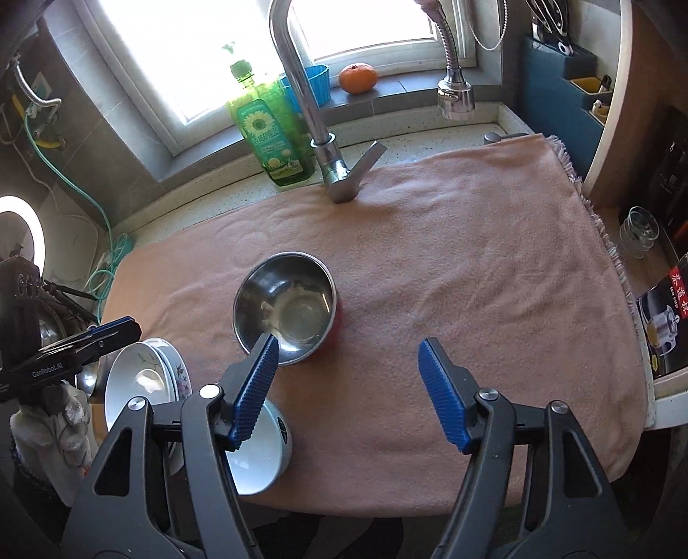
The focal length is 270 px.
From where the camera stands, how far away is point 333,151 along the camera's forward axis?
0.336 m

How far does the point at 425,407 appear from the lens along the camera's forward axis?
0.213 metres

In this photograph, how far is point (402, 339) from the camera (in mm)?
249

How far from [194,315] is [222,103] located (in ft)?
1.586

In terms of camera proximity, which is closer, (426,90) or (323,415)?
(323,415)

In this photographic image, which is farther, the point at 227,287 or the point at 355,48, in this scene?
the point at 355,48

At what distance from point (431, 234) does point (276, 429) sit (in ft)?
0.836

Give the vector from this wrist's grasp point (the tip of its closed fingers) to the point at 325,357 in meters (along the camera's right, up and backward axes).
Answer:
(-0.020, -0.048, -0.132)

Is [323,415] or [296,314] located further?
[296,314]

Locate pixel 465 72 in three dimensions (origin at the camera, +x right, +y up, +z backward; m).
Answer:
(0.253, 0.420, -0.388)

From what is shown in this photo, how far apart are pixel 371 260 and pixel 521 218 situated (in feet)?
0.636

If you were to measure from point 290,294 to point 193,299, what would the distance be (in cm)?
18.2

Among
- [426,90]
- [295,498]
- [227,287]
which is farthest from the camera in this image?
[426,90]

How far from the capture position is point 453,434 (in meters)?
0.068

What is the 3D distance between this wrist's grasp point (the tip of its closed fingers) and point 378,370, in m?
0.130

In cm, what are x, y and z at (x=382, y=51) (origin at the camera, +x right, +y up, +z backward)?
(8.6, 49.4, -42.7)

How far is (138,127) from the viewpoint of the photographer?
1.388 ft

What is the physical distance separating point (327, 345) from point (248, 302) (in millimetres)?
94

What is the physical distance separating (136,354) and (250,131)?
0.380m

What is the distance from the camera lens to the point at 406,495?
177 mm

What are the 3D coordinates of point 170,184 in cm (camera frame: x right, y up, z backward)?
(-42.3, 21.9, -52.0)

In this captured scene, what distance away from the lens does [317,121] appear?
11.66 inches

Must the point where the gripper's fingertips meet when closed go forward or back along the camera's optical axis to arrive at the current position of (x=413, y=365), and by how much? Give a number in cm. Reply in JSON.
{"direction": "forward", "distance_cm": 10.5}

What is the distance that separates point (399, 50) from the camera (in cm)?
42.2

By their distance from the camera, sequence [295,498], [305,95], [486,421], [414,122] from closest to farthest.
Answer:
[486,421], [295,498], [305,95], [414,122]

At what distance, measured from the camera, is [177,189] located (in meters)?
0.526

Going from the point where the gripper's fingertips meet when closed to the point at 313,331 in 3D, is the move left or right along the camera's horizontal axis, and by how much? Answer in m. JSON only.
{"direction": "left", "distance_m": 0.032}
